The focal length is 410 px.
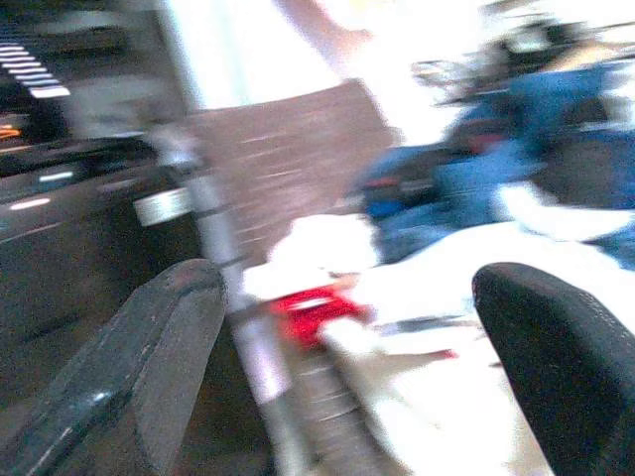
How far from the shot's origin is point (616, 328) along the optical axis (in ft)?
0.214

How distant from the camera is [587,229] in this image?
248 millimetres

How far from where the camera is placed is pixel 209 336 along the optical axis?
0.301ft

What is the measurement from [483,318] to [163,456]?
77mm

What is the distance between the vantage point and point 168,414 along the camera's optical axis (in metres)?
0.069

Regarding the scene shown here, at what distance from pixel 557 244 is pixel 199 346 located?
24.2cm

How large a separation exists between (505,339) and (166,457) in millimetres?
73

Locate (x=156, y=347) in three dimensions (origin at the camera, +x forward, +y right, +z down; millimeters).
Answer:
(64, -26, 17)

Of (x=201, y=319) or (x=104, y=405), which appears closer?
(x=104, y=405)

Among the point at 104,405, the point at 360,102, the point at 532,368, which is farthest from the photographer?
the point at 360,102

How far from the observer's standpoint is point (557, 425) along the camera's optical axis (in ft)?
0.238

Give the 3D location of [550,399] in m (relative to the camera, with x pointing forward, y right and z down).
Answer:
(0.075, 0.043, 0.030)

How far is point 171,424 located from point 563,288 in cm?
7.7

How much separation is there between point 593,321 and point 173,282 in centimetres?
7.6

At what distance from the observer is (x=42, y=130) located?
86.2 centimetres

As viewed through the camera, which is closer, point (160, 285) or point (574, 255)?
point (160, 285)

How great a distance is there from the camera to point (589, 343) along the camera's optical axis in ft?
0.212

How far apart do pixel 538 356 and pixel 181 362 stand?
0.068m

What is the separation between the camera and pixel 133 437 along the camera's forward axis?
60 mm

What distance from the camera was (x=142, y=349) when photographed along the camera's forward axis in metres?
0.062

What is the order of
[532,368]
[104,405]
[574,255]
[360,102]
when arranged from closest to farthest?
[104,405] < [532,368] < [574,255] < [360,102]

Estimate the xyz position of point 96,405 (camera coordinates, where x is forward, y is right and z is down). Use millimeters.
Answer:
(55, -30, 23)

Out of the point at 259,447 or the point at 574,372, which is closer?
the point at 574,372
